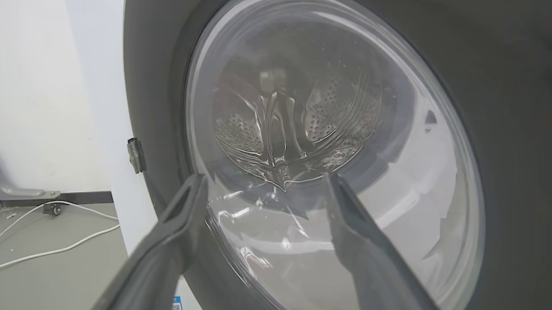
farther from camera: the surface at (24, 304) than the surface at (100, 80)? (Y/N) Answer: Y.
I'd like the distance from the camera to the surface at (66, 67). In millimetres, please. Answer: I'd estimate 905 millimetres.
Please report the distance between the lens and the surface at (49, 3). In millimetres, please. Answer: I'd say 828 millimetres.
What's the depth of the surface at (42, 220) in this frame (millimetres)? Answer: That's 1003 millimetres.
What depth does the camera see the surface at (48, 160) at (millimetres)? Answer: Depth: 1025 millimetres.
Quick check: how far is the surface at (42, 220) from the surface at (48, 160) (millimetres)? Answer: Approximately 215 millimetres.
